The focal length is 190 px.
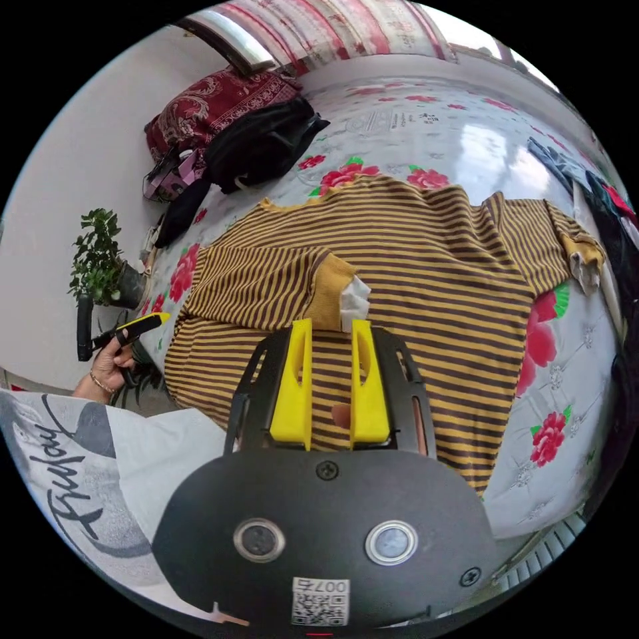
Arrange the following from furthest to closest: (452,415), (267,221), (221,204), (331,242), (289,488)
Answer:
(221,204)
(267,221)
(331,242)
(452,415)
(289,488)

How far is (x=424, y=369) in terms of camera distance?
0.707 ft

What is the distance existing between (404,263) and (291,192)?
15.84 inches

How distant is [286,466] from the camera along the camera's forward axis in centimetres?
4.5

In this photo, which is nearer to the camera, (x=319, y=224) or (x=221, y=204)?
(x=319, y=224)

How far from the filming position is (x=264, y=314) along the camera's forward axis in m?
0.331

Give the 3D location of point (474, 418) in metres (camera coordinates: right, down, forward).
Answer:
(0.204, 0.122, 0.178)

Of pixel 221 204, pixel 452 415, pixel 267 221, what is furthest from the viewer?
pixel 221 204

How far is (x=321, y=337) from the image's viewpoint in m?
0.290

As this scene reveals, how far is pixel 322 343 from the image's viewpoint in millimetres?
288

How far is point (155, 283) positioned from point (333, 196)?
0.947 metres

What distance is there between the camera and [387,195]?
315 mm

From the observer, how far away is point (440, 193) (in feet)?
0.833

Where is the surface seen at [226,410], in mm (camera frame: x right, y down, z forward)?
(-179, 161, 307)

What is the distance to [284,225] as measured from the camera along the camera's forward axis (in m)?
0.399

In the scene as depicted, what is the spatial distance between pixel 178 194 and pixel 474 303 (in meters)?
1.539

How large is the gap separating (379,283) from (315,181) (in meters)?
0.383

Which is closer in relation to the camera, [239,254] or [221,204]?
[239,254]

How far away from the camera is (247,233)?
458 mm

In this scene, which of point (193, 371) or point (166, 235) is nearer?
point (193, 371)

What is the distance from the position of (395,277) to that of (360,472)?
0.280 m

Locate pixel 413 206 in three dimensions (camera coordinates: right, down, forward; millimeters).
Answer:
(180, -231, 290)

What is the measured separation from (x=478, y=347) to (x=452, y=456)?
5.81 inches
